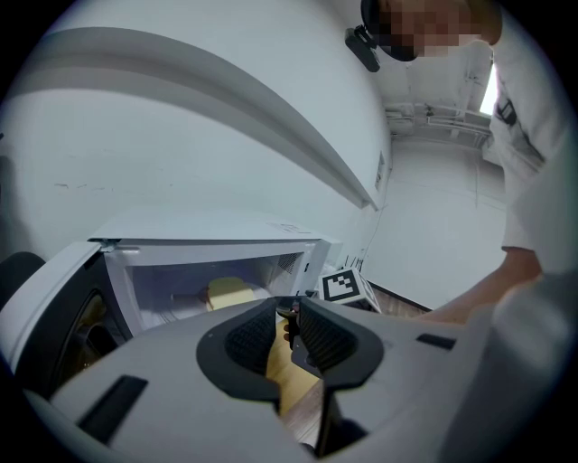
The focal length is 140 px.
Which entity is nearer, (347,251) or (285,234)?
(285,234)

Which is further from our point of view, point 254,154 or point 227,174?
point 254,154

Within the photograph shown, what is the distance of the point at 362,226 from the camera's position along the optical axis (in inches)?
84.50

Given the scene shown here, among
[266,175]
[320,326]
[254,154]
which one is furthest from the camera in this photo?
[266,175]

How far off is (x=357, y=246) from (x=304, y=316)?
8.026 ft

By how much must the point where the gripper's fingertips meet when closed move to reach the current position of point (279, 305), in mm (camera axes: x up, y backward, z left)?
(-90, -135, 26)

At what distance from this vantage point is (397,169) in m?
2.17

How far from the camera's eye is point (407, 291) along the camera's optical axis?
185.6 cm

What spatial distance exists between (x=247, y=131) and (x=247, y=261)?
0.59 metres

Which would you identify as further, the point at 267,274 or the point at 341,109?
the point at 341,109

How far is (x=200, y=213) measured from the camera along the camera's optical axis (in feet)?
0.78

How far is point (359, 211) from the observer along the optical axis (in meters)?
1.95

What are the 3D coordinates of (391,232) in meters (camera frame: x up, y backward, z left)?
(-0.034, -2.202, -1.920)

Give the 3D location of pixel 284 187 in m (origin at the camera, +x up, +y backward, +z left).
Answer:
(0.268, -0.820, 0.024)

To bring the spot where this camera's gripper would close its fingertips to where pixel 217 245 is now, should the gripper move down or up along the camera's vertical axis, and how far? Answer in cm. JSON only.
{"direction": "up", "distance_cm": 3.6}

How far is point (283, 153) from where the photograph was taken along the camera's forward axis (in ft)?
2.41

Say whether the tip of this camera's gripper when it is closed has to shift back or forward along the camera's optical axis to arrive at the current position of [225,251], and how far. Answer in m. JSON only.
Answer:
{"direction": "forward", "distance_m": 0.049}

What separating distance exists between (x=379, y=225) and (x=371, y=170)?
1319 mm

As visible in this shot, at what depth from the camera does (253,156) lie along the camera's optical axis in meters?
0.62

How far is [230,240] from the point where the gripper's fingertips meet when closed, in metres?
0.10

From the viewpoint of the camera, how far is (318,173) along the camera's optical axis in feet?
3.32

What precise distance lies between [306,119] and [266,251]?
0.70 m

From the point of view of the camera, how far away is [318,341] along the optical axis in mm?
79

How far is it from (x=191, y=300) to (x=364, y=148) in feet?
5.55

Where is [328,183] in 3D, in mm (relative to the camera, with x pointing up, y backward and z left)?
(425, -1148, -350)

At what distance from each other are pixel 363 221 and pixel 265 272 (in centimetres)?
219.5

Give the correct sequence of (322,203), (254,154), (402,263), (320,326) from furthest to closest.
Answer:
(402,263), (322,203), (254,154), (320,326)
